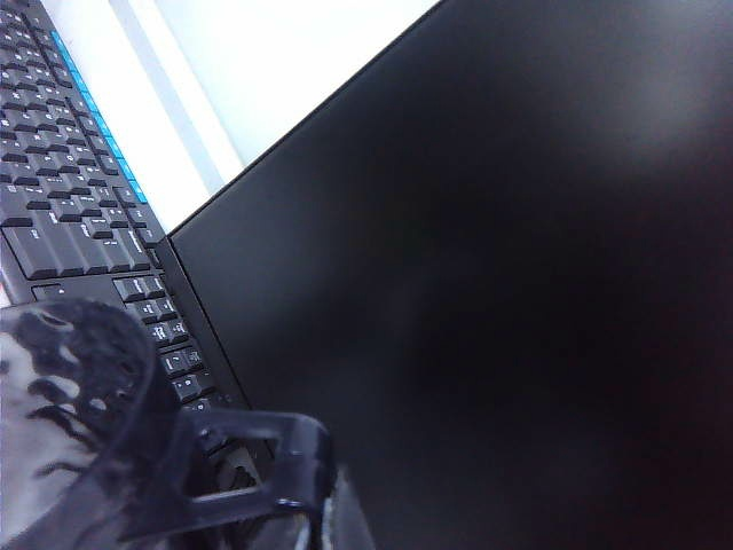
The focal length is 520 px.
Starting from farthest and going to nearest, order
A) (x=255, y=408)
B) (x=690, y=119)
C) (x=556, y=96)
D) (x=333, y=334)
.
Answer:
(x=255, y=408) > (x=333, y=334) > (x=556, y=96) > (x=690, y=119)

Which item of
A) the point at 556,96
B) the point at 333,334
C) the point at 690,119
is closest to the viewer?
the point at 690,119

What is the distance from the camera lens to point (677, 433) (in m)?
0.208

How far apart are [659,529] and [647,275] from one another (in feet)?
0.339

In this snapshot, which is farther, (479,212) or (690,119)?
(479,212)

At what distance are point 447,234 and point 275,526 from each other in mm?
185

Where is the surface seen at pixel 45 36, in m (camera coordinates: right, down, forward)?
(-0.281, -0.203, 0.445)

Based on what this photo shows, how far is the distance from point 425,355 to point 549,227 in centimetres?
8.3

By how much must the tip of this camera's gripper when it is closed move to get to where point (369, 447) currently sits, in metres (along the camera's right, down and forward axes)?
(0.007, 0.052, 0.172)

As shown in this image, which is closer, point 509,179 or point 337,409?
point 509,179

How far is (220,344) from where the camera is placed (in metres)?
0.313

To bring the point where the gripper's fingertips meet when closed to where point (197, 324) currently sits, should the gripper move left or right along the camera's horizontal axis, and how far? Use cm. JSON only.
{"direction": "left", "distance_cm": 9.8}

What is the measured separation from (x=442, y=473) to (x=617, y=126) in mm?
174

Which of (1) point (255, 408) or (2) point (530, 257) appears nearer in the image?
(2) point (530, 257)

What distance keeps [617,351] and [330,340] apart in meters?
0.138

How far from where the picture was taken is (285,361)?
0.949 feet

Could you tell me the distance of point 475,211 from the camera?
24.1 cm

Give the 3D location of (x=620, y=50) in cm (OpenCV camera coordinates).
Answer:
(10.1, -9.1, 21.4)

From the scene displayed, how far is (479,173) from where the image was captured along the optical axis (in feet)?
0.787

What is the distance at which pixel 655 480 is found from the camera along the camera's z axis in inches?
8.34

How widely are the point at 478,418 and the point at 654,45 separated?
0.174 m

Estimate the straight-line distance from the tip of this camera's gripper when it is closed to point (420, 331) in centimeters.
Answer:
16.2

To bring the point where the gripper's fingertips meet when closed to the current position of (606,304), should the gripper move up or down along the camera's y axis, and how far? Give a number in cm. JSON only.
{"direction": "up", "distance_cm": 2.4}

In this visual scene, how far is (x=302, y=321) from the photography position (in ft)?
0.930

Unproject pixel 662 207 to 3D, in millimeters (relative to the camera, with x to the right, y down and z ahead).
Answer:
(115, -26, 209)

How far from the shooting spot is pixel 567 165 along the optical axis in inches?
8.81

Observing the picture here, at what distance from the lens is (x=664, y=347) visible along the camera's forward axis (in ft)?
0.687
